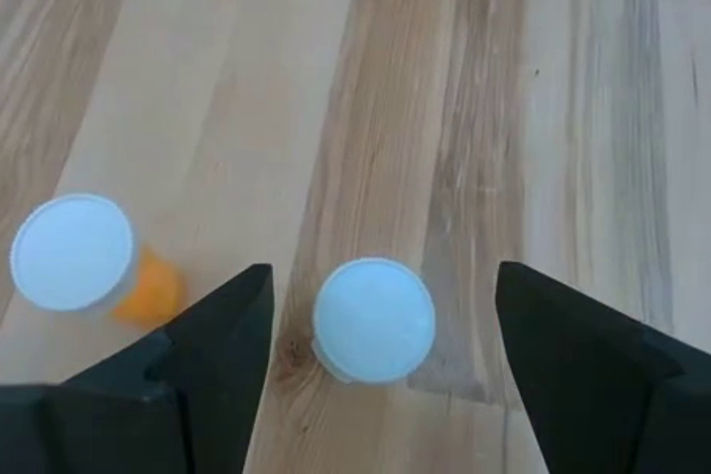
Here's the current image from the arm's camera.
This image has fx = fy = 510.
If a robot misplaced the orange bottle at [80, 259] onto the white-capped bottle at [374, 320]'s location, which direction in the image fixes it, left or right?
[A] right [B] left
[B]
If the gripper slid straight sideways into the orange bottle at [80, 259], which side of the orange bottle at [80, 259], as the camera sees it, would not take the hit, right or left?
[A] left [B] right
[A]
